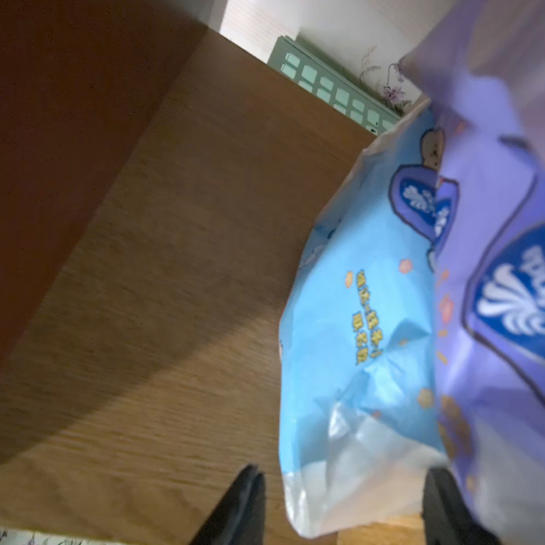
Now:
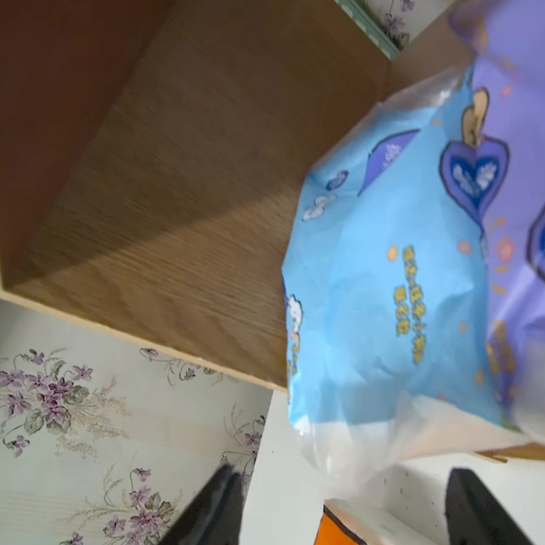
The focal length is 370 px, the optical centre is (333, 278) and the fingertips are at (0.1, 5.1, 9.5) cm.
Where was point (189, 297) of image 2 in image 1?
[144, 470]
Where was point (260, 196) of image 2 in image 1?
[235, 326]
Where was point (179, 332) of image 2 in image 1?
[130, 520]
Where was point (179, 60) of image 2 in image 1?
[138, 200]
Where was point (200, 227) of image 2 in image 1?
[161, 380]
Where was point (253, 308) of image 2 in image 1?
[226, 467]
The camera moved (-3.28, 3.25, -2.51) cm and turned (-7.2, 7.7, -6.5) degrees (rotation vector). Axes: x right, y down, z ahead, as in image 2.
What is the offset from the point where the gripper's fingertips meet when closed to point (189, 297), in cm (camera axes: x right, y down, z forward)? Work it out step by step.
In image 1: (144, 470)
Lens distortion: small
Without the rotation = (144, 470) rotated by (7.2, -7.7, 6.5) degrees = (70, 402)
Disparity in x = 70 − 189 = -119 px
Pixels from centre = 70 − 333 = -263 px
Depth = (focal length × move right − pixels from centre × move ahead) ÷ disparity = (370 × (-3.28) − (-263) × (-2.51)) ÷ (-119) = (-1213.6 − 660.13) ÷ (-119) = -1873.73 ÷ (-119) = 15.7 cm
Right of the camera = (x − centre x) × depth ÷ focal length = (189 − 333) × 15.7 ÷ 370 = -6.1 cm
Down from the camera = (y − centre y) × depth ÷ focal length = (297 − 278) × 15.7 ÷ 370 = 0.8 cm
From the fingertips = (right, down, depth) − fingertips = (-6.1, 0.8, 15.7) − (0.1, 5.1, 9.5) = (-6.2, -4.3, 6.2) cm
Between the fingers? no
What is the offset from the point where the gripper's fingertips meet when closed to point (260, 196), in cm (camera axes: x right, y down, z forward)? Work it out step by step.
In image 1: (235, 326)
Lens distortion: small
Without the rotation = (235, 326) rotated by (7.2, -7.7, 6.5) degrees = (178, 266)
Disparity in x = 178 − 260 = -82 px
Pixels from centre = 178 − 333 = -155 px
Depth = (focal length × move right − pixels from centre × move ahead) ÷ disparity = (370 × (-3.28) − (-155) × (-2.51)) ÷ (-82) = (-1213.6 − 389.05) ÷ (-82) = -1602.65 ÷ (-82) = 19.5 cm
Right of the camera ≈ -3.8 cm
Down from the camera ≈ -4.1 cm
From the fingertips = (right, down, depth) − fingertips = (-3.8, -4.1, 19.5) − (0.1, 5.1, 9.5) = (-3.9, -9.2, 10.0) cm
Between the fingers? no
